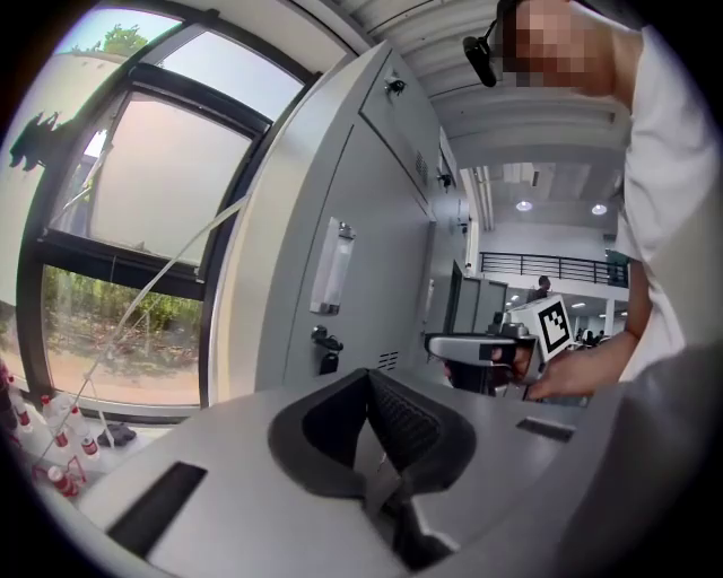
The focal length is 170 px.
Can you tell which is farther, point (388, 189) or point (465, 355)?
point (388, 189)

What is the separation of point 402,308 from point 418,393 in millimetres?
258

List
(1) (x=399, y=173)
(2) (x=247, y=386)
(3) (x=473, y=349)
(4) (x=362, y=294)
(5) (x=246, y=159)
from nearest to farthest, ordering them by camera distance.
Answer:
(2) (x=247, y=386)
(3) (x=473, y=349)
(4) (x=362, y=294)
(1) (x=399, y=173)
(5) (x=246, y=159)

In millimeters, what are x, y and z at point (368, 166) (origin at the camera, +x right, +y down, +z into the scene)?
(8, -175, 215)

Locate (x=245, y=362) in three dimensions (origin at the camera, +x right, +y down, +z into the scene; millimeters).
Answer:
(-129, 82, 156)

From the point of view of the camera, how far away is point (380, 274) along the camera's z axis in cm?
26.1

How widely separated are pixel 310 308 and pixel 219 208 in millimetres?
802

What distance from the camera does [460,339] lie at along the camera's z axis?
0.577 feet

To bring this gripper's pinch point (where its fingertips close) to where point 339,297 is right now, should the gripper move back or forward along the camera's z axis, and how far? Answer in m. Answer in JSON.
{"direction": "forward", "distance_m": 0.093}

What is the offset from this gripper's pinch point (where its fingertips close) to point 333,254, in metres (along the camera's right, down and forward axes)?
(-0.042, -0.091, 0.080)

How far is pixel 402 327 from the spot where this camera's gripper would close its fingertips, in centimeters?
24.1

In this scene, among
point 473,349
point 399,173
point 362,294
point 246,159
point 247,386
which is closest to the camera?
point 247,386

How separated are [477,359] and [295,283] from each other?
212 millimetres

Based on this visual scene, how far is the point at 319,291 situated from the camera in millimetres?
181

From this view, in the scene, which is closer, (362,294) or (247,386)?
(247,386)

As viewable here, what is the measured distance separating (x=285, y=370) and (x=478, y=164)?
2108mm

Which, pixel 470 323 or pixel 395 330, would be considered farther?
pixel 470 323

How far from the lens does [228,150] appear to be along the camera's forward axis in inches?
22.47

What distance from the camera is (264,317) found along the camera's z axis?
13.9cm

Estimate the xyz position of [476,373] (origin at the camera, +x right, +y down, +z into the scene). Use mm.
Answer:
(158, 120, 200)

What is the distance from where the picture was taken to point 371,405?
97mm

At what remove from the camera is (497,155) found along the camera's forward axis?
1089 mm

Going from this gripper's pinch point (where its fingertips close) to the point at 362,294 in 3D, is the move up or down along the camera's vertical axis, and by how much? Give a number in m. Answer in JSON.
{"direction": "up", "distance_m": 0.045}

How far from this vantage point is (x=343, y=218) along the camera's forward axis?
0.194 m

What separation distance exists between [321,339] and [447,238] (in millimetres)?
518

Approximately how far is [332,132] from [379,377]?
10.02 inches

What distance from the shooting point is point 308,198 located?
0.156 metres
